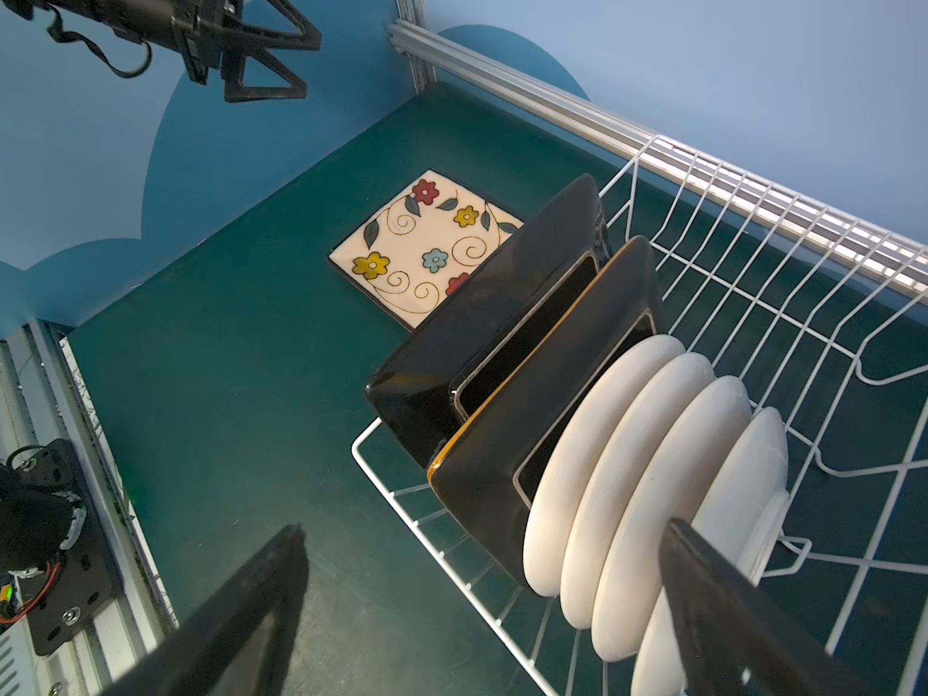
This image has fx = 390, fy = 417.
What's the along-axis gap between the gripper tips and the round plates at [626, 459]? approximately 9.7 cm
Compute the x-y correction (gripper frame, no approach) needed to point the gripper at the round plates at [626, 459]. 8.6 cm right; 7.5 cm down
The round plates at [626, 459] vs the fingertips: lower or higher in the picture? higher
